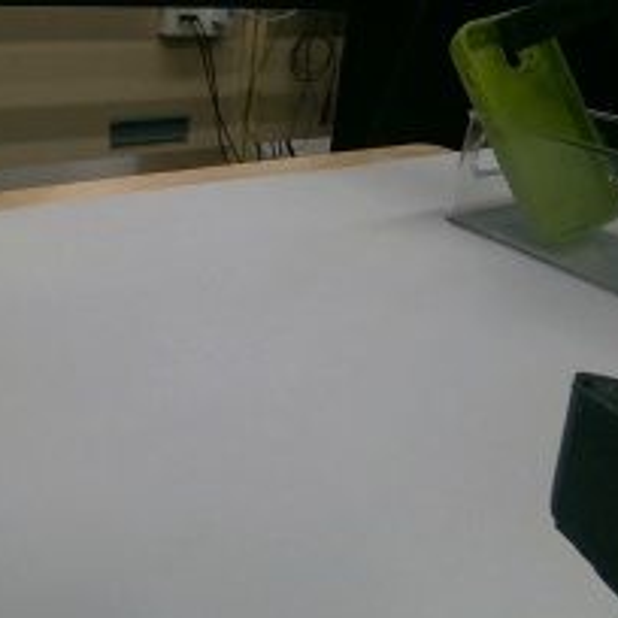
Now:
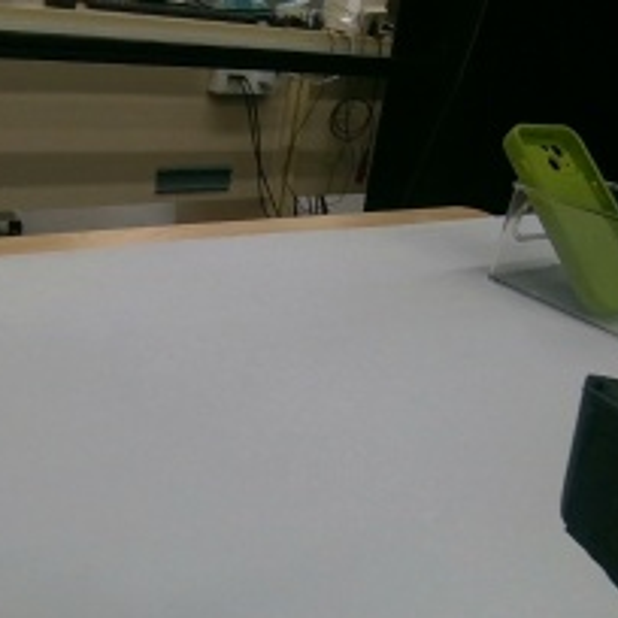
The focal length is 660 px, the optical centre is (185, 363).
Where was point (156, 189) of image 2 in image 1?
[111, 142]
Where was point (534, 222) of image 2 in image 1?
[490, 155]
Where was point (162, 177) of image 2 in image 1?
[116, 129]
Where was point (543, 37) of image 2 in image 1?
out of view
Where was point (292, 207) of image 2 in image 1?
[255, 154]
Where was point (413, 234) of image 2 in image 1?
[365, 176]
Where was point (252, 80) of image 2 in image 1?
[204, 19]
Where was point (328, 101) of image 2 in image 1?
[287, 39]
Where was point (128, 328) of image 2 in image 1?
[31, 301]
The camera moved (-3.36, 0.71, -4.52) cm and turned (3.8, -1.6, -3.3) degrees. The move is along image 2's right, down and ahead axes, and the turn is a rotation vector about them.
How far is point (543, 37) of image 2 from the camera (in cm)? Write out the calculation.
In image 1: out of view, so can't triangulate
Depth by eye ≈ 120.2 cm
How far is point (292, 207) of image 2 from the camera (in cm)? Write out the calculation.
In image 1: (255, 154)
Lens distortion: small
Corrected for the turn = (255, 154) rotated by (-3.8, 1.6, 3.3) degrees = (283, 205)
Disparity in x = 283 - 292 = -9 px, too small to triangulate
Depth by eye ≈ 183.2 cm
